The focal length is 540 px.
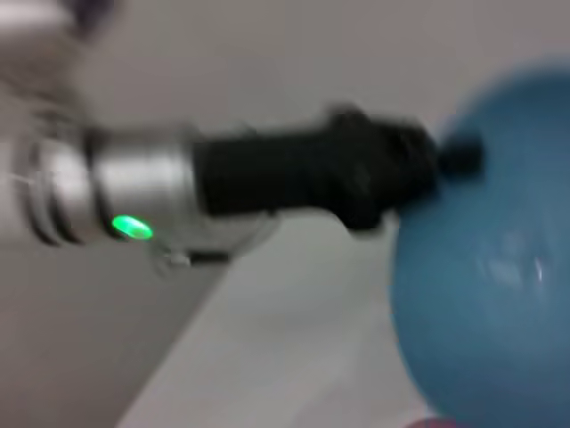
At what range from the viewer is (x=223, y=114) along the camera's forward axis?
0.674 m

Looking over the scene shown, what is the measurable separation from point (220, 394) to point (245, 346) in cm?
5.1

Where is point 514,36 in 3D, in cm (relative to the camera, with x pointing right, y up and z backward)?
(18.1, 14.5, -44.1)

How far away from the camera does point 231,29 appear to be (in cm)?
55.5

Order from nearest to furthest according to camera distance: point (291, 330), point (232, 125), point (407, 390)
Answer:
point (407, 390)
point (291, 330)
point (232, 125)

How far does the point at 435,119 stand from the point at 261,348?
0.927 feet

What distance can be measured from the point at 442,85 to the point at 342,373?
0.273 metres

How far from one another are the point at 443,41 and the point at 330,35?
0.105m

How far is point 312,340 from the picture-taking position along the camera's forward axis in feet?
1.560

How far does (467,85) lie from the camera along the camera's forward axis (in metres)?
0.490

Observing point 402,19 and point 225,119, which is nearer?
point 402,19

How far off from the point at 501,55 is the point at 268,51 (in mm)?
229

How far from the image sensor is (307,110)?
610mm

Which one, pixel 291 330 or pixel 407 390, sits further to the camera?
pixel 291 330

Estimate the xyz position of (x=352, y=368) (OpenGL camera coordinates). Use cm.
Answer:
(4.8, -12.0, -42.2)

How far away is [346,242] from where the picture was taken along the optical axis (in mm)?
531

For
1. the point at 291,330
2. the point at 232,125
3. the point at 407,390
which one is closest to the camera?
the point at 407,390

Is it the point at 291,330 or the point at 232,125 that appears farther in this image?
the point at 232,125

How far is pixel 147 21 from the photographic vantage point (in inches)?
23.41

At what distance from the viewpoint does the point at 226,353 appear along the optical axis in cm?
55.6

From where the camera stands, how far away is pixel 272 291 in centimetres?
57.1

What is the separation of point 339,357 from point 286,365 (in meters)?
0.062

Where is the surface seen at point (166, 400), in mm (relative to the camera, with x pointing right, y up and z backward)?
(-134, -199, -582)
